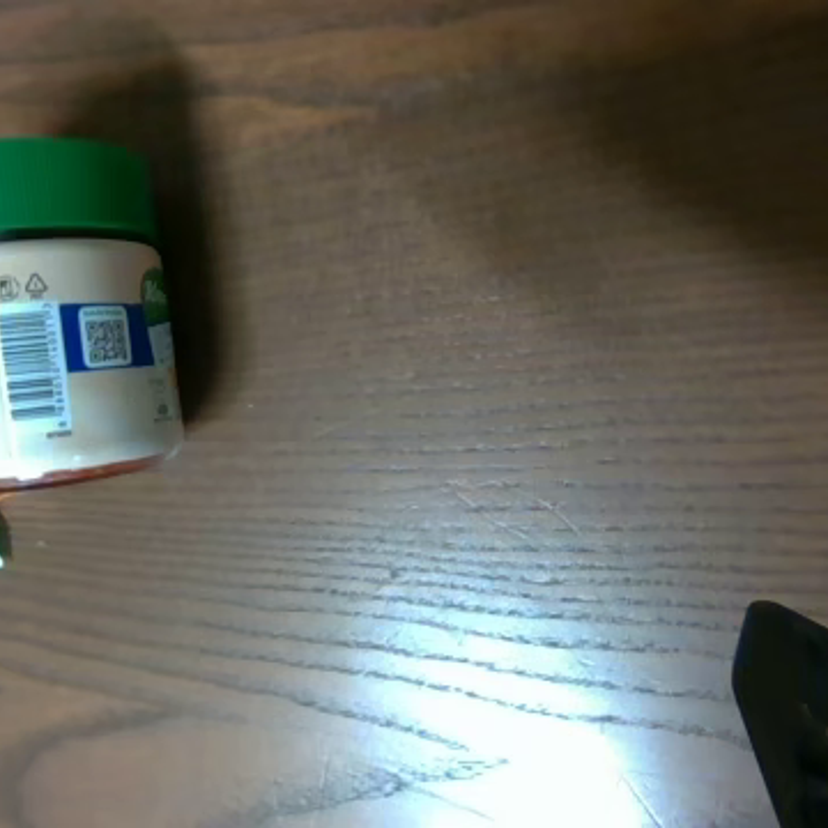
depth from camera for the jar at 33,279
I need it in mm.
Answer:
180 mm
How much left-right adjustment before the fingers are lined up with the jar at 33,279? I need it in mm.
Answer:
75 mm to the left
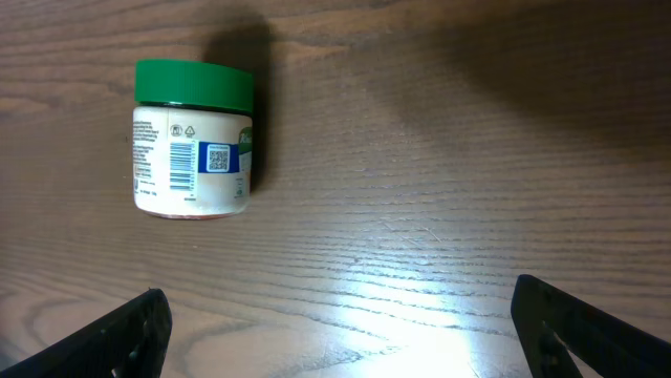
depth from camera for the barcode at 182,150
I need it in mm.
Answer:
176 mm
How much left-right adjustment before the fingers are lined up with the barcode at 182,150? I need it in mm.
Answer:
78 mm to the left
